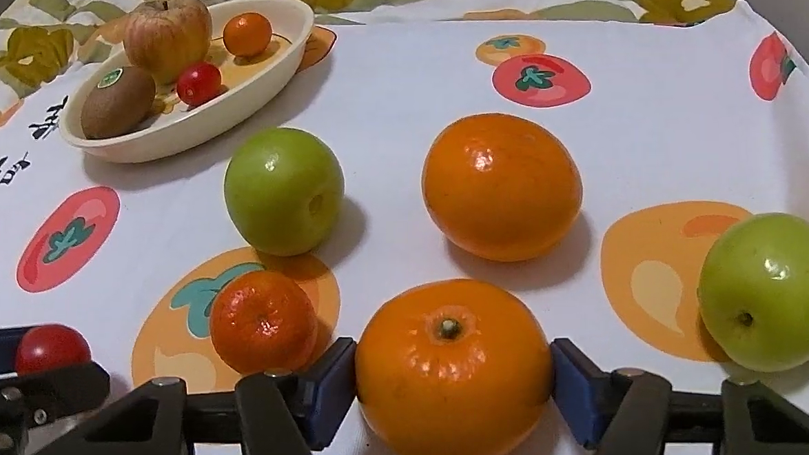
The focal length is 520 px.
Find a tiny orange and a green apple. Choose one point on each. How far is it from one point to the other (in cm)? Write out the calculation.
Tiny orange: at (247, 32), depth: about 33.0 cm
Green apple: at (284, 191), depth: about 18.7 cm
Gap in the image plane: about 14.9 cm
Depth gap = 33.0 - 18.7 = 14.3 cm
Straight-line distance = sqrt(gap in the image plane^2 + depth gap^2) = sqrt(14.9^2 + 14.3^2) = 20.7 cm
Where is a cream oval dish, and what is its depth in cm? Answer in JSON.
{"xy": [275, 78], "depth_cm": 28.1}
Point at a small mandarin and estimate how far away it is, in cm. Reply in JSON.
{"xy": [264, 320], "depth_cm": 16.0}
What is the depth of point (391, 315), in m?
0.13
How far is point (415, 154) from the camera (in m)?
0.26
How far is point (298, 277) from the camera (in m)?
0.21
